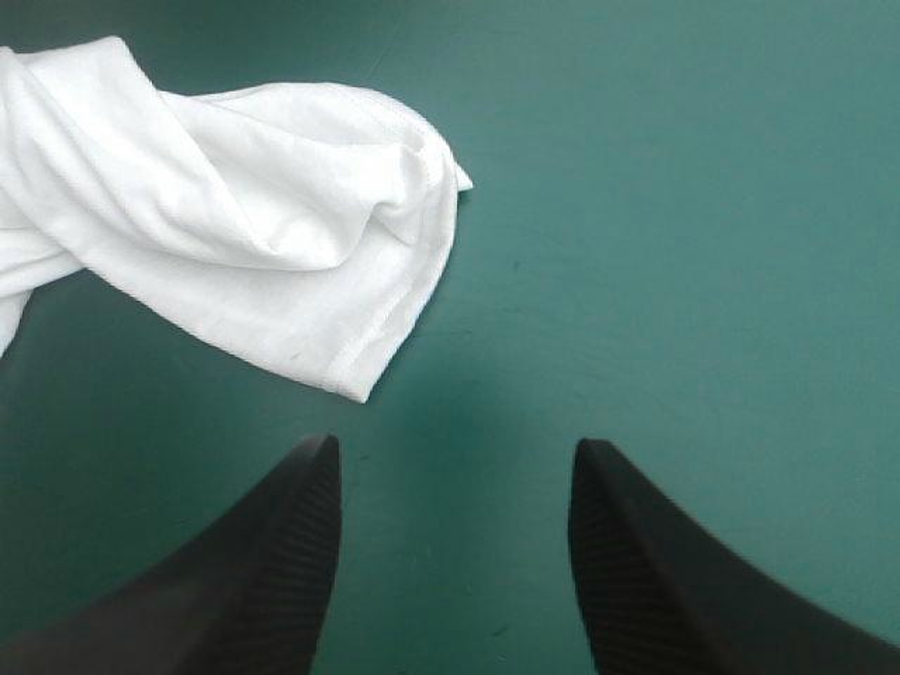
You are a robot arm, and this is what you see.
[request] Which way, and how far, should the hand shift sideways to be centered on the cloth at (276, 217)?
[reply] left 3.0 in
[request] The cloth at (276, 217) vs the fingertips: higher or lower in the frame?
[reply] higher
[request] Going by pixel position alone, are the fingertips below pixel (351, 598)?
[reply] no
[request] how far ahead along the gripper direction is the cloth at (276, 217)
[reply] 7.4 in
